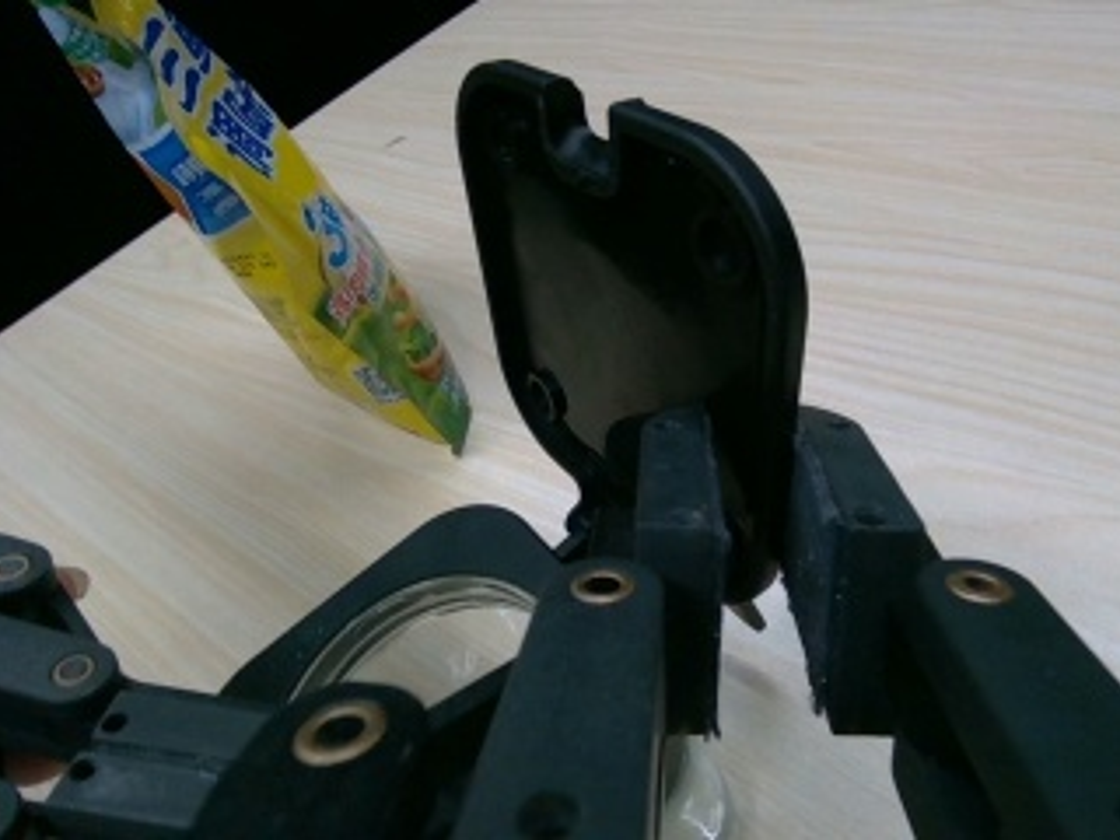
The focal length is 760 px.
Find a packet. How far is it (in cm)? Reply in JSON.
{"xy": [218, 152], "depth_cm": 20.1}
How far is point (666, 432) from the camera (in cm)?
9.5
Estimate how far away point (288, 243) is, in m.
0.222
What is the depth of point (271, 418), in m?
0.327
